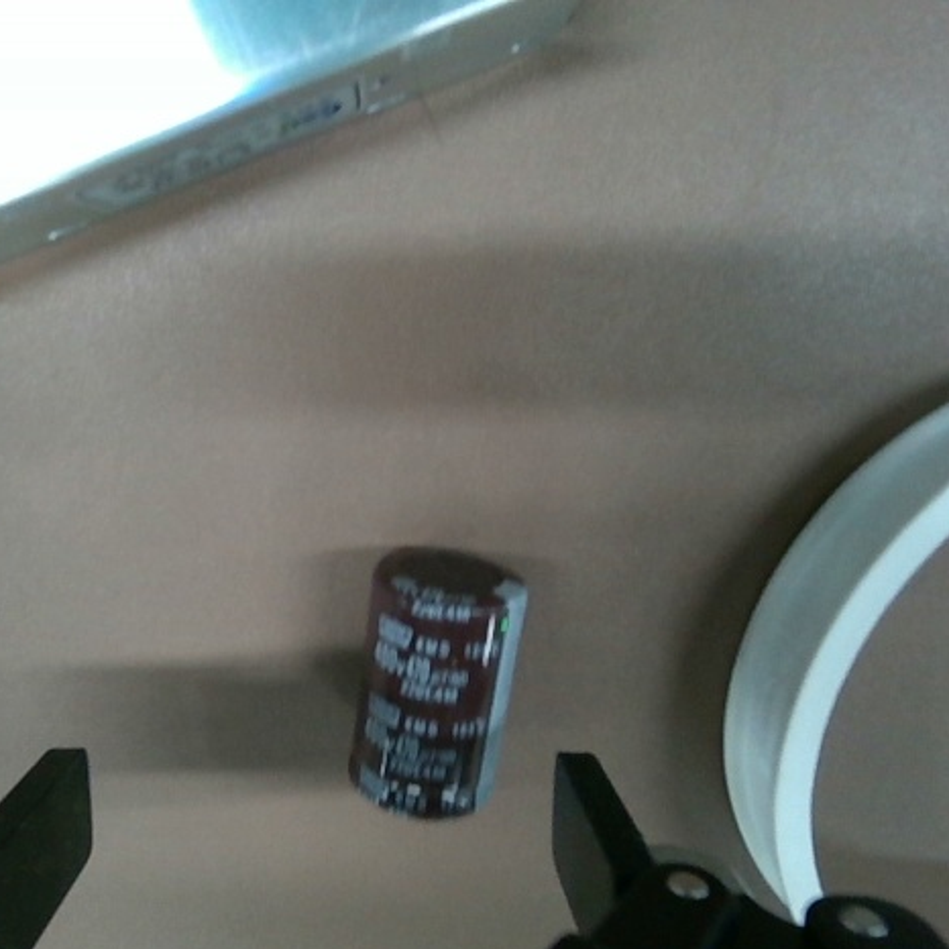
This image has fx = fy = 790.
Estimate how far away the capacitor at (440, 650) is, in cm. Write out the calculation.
Physical span ≈ 5.1 cm
Endpoints: (417, 814), (455, 552)
Span in the image = √((455 − 417)² + (814 − 552)²) = 265 px
Depth = focal length × physical span / span in the image = 790 × 5.1 / 265 = 15.2 cm
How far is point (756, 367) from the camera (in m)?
0.157
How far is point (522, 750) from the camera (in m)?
0.181
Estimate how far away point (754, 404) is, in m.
0.159
